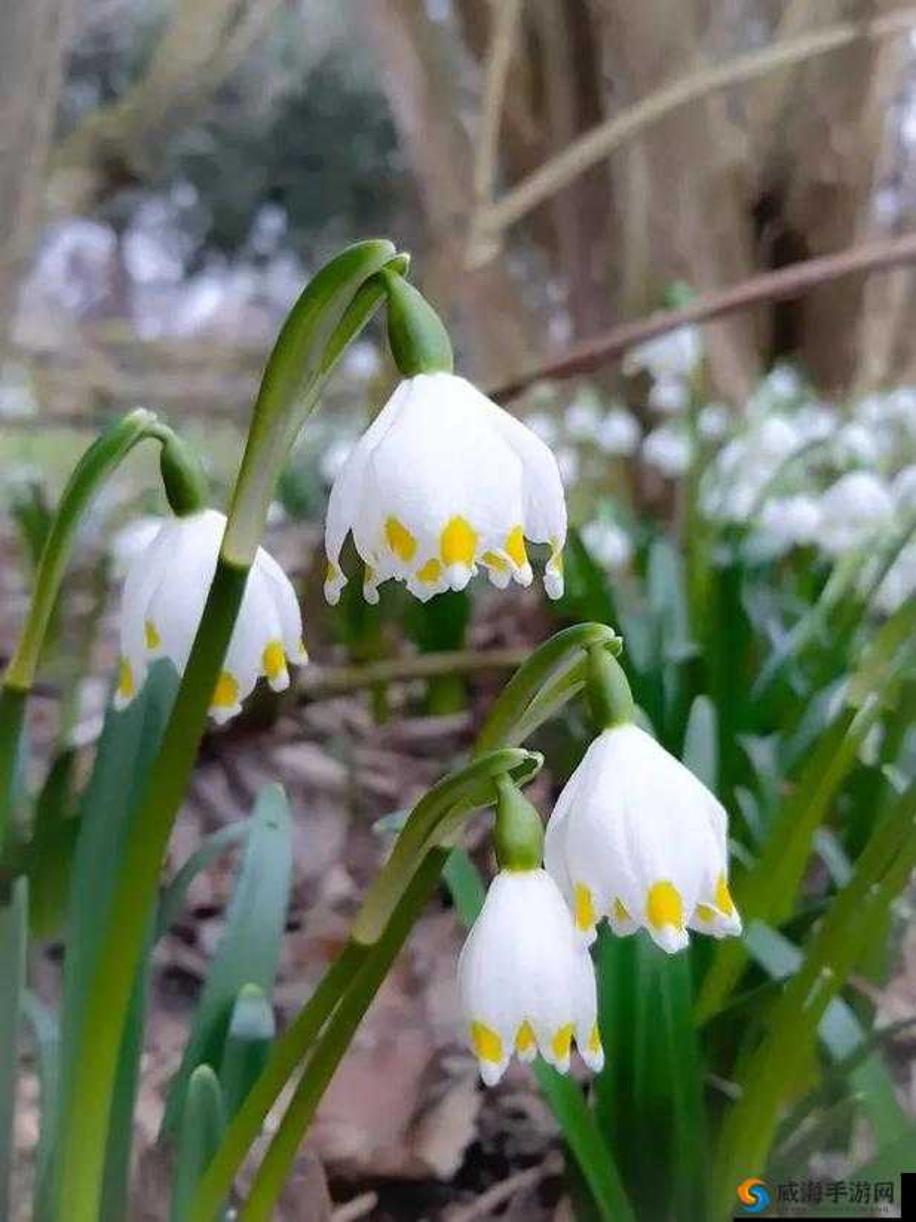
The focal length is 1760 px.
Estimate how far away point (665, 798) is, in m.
0.188
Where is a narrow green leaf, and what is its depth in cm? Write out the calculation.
Location: (242, 940)
Endpoints: (174, 1130), (287, 801)
Span in the image = √((287 - 174)² + (1130 - 801)²) = 348 px
Actual span ≈ 5.1 cm
Distance from the camera = focal length · actual span / span in the image = 1760 · 5.1 / 348 = 25.8 cm
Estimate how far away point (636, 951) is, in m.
0.262
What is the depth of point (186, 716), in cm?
19.2
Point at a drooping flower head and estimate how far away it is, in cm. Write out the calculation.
Location: (640, 842)
Endpoints: (593, 676), (685, 946)
Span in the image = √((685 - 593)² + (946 - 676)²) = 285 px
Actual span ≈ 3.0 cm
Distance from the camera = focal length · actual span / span in the image = 1760 · 3.0 / 285 = 18.5 cm
